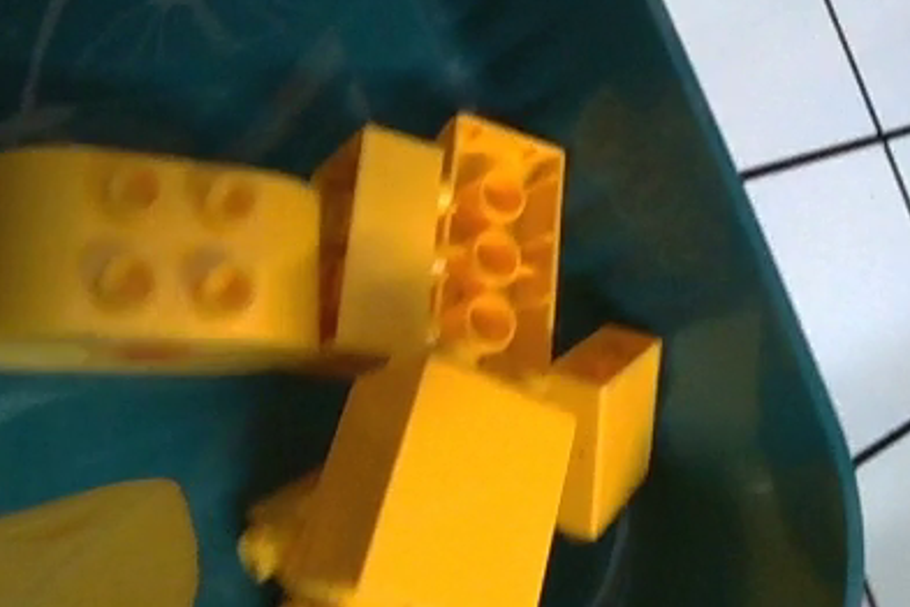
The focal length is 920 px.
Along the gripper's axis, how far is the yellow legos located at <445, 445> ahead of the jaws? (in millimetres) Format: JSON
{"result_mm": 46}
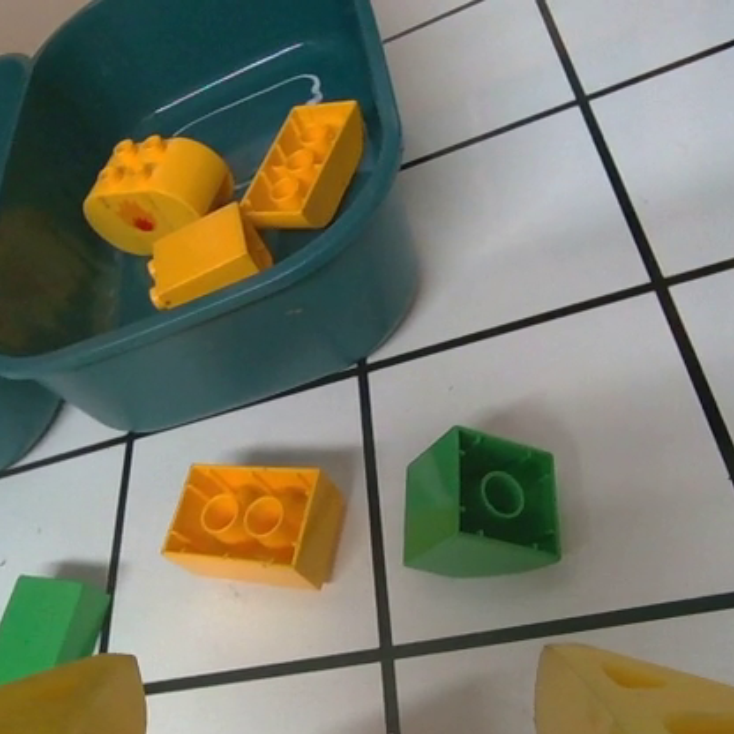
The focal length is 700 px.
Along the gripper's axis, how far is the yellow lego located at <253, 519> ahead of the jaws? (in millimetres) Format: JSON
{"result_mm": 109}
